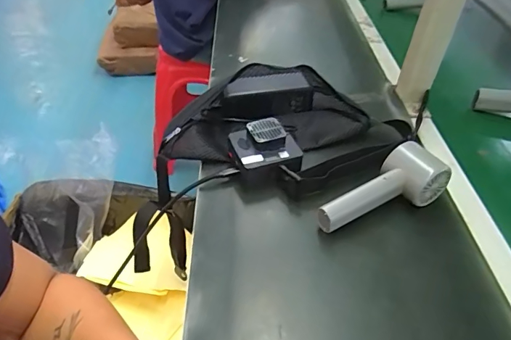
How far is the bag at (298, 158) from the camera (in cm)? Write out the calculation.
Opposite edges: (133, 255), (413, 131)
Actual size ≈ 41.3 cm
Size in the image = √((413 − 133)² + (255 − 131)²) = 306 px
Focal length ≈ 410 px
Depth = focal length × actual size ÷ size in the image = 410 × 41.3 ÷ 306 = 55.3 cm
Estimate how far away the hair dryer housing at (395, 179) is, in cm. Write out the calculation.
Opposite edges: (325, 232), (429, 151)
Actual size ≈ 14.9 cm
Size in the image = √((429 − 325)² + (232 − 151)²) = 132 px
Depth = focal length × actual size ÷ size in the image = 410 × 14.9 ÷ 132 = 46.3 cm
